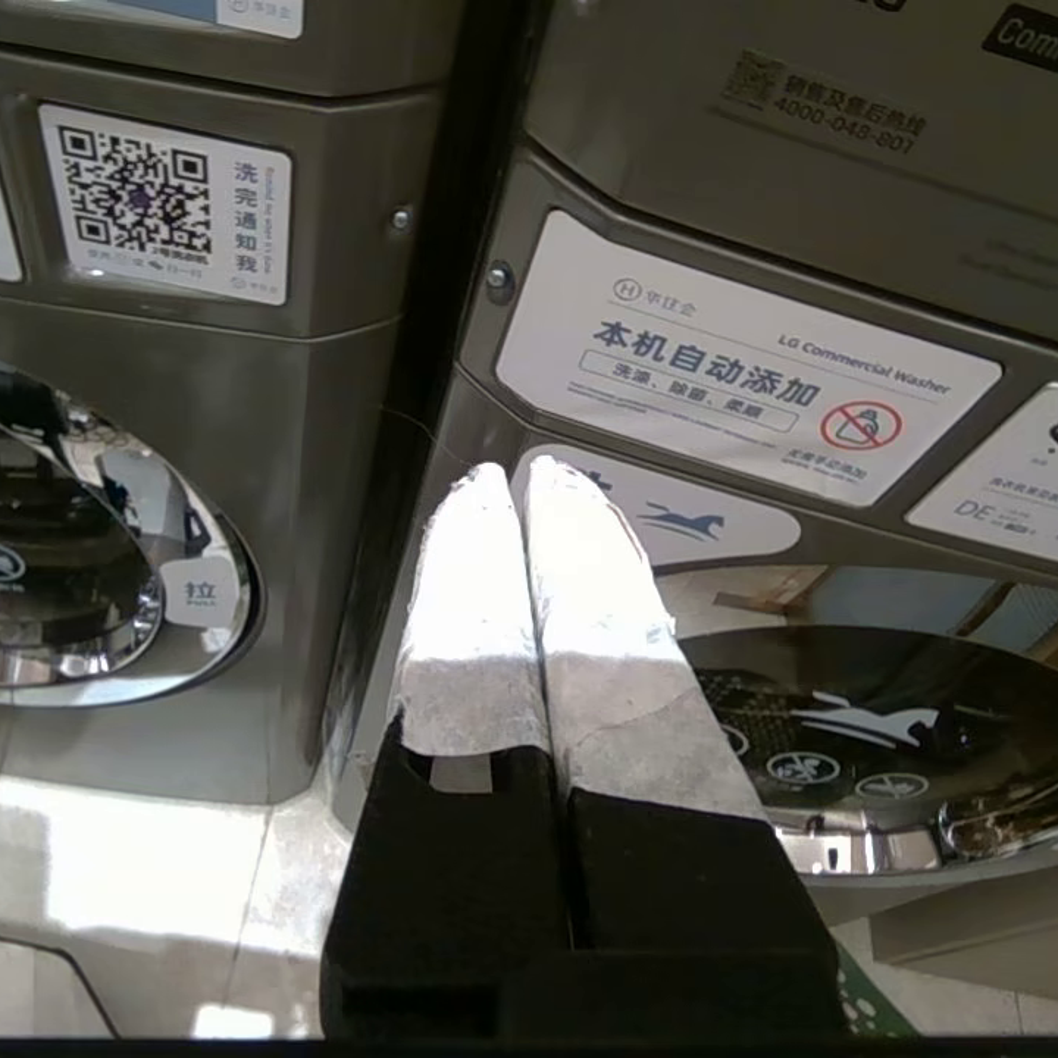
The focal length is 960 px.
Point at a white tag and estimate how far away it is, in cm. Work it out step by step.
Pixel: (654, 350)
Edge pixels: (520, 300), (932, 443)
Apparent size = √((932 − 520)² + (443 − 300)²) = 436 px
True size ≈ 18.9 cm
Distance from the camera = focal length × true size ÷ apparent size = 960 × 18.9 ÷ 436 = 41.6 cm
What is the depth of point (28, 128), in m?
0.372
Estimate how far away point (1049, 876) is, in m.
0.935
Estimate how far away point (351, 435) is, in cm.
55.7
